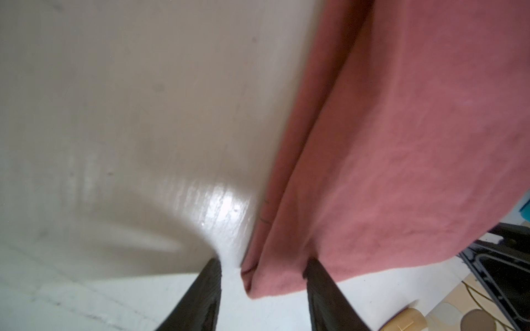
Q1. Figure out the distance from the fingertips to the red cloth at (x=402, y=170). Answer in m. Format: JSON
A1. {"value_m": 0.079}

